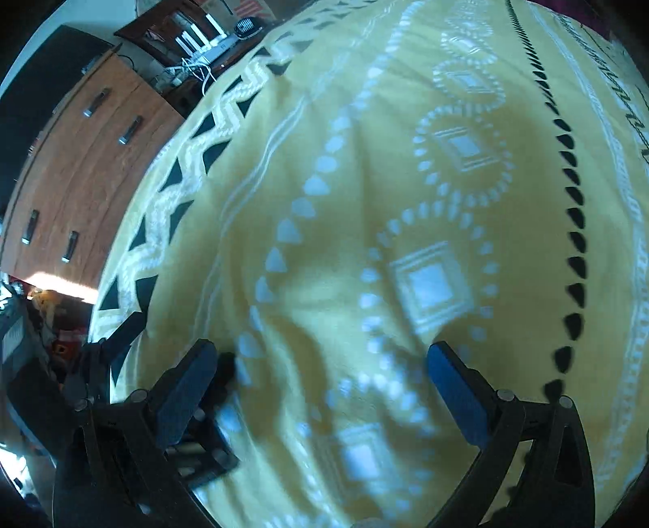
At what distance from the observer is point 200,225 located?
210 millimetres

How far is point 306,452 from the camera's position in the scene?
0.404ft

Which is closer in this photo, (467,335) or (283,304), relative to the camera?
(467,335)

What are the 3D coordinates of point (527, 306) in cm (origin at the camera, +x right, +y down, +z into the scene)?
(12.1, 2.1, 10.8)

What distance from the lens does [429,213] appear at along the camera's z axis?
147 mm

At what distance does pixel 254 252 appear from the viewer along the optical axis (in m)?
0.181

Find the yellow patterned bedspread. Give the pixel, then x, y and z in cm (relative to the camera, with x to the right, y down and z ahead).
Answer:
(365, 203), at (3.0, -4.6, 16.2)

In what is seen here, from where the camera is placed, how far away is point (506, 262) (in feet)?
0.396

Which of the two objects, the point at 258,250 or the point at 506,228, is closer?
the point at 506,228

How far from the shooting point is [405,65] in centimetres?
19.3

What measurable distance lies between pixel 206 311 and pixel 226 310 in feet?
0.077

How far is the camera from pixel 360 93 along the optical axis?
0.646 feet

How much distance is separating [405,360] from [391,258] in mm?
61

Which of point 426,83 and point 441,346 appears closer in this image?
point 441,346

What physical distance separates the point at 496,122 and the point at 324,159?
0.158 metres

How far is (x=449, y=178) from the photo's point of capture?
14.8cm

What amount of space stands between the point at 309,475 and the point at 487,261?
0.170 metres

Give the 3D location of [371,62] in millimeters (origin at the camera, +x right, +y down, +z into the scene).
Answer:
(59, -242, 209)

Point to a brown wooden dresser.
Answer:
[81, 163]
